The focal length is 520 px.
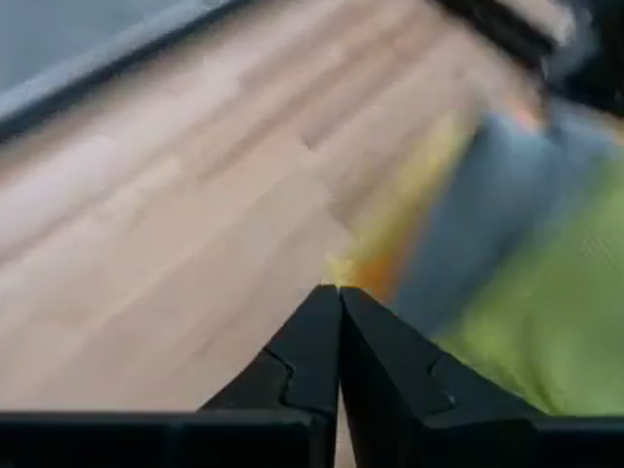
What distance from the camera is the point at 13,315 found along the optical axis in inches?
15.27

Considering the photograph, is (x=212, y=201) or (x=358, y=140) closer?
(x=212, y=201)

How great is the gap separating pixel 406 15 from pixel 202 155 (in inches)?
14.15

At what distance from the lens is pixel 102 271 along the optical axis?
42.0 centimetres

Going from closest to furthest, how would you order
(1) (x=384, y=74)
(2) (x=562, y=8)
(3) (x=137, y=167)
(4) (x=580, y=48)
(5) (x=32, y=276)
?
(5) (x=32, y=276)
(3) (x=137, y=167)
(1) (x=384, y=74)
(4) (x=580, y=48)
(2) (x=562, y=8)

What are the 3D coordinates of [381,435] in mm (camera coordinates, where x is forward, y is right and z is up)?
(73, 10, -28)

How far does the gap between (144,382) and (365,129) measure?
1.114 feet

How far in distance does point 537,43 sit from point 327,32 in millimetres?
292

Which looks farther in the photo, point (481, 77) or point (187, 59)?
point (481, 77)

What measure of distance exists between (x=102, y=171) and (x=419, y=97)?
1.187 feet

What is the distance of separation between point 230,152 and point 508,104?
360 mm

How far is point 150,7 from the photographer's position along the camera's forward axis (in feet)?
5.76

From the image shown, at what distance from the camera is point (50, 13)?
1.64 metres

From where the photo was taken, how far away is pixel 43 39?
5.196ft

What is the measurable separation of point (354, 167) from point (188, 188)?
170mm

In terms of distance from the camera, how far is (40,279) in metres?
0.41

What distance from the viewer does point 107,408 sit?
37.6 cm

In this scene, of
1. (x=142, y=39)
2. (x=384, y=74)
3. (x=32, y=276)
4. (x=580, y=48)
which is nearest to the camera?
(x=32, y=276)

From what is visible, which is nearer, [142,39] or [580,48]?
[142,39]

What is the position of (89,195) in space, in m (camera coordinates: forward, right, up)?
(0.448, -0.196, 0.034)

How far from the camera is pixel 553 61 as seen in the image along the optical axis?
66.7 cm

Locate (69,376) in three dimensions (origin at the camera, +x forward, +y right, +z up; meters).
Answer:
(0.379, -0.180, -0.106)

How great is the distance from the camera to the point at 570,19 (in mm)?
746
